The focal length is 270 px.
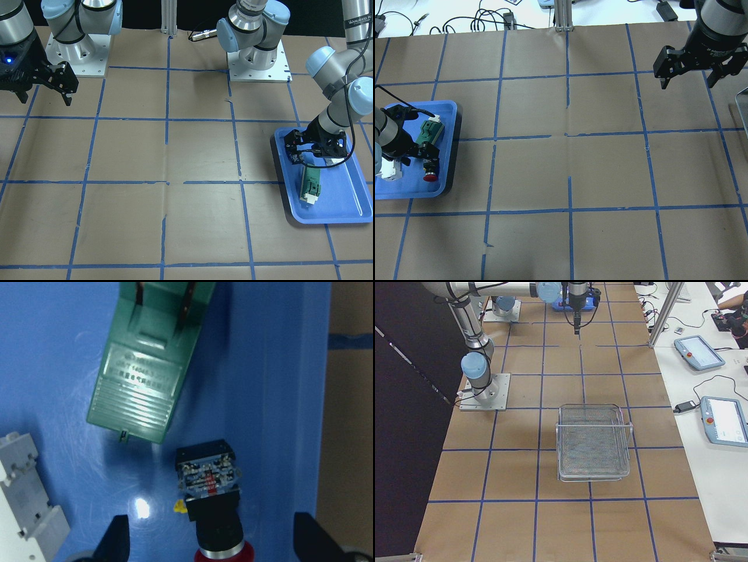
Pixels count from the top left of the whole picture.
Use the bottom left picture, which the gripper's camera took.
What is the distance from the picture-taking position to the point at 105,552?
111mm

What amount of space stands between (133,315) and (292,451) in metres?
0.128

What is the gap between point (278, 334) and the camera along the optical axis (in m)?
0.161

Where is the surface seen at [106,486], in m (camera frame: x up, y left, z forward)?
(-0.043, 0.054, 0.177)

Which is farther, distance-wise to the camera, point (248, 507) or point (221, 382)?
point (248, 507)

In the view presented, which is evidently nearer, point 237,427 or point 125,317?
point 125,317

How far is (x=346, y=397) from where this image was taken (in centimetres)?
17.6

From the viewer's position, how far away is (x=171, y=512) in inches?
7.27

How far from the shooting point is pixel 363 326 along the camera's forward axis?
0.546 feet

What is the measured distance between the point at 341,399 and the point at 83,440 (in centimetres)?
16.7

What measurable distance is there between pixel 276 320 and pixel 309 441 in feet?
0.263

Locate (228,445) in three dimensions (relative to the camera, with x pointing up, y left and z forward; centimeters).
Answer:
(-1.5, -2.4, 16.4)

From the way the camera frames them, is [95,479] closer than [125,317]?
No

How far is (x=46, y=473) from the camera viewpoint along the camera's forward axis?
6.77 inches

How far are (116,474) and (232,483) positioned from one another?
0.075 metres

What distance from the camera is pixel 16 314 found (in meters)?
0.151

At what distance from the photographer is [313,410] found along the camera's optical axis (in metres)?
0.174

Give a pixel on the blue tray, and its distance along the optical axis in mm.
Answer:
(273, 398), 170 mm
